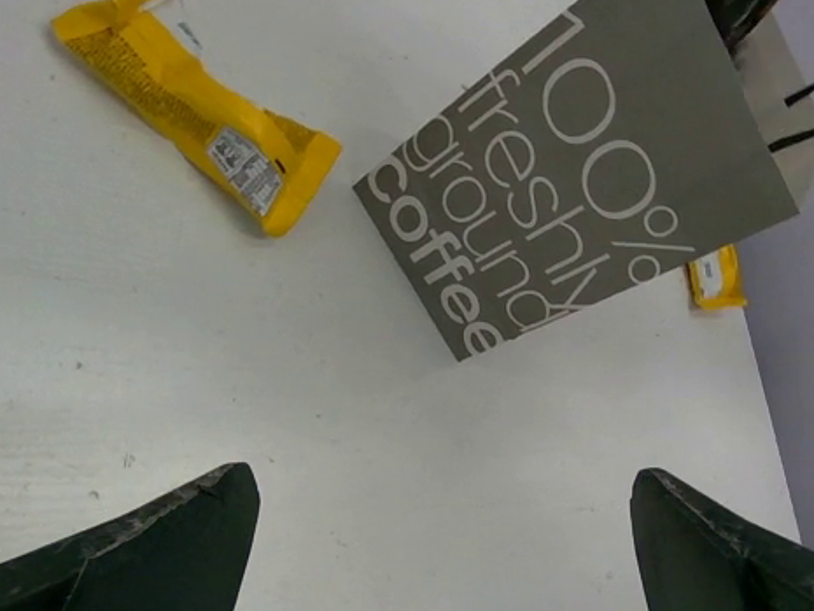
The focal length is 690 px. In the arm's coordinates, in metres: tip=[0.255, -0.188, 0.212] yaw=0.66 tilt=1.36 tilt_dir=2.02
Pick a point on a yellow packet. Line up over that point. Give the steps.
Yellow packet: pixel (198, 109)
Spot straight below the gripper: (125, 575)
Error right in the picture ≈ -0.018 m (measured parallel to the ground, though from here the point appears right of the landing spot)
Error up in the picture ≈ 0.214 m
Picture right, in the arm's axes = (cos(yaw), sin(yaw)) = (cos(0.66), sin(0.66)) = (0.790, 0.613)
Picture up, in the arm's axes = (-sin(yaw), cos(yaw)) = (-0.613, 0.790)
Move = error right * picture right + error up * picture up = -0.018 * (0.790, 0.613) + 0.214 * (-0.613, 0.790) = (-0.145, 0.158) m
Goal = tip + move = (0.255, -0.188) + (-0.145, 0.158) = (0.110, -0.030) m
Distance to move = sqrt((-0.145)^2 + 0.158^2) = 0.214 m
Lined up already (within 0.02 m)? 0.214 >= 0.02, so no
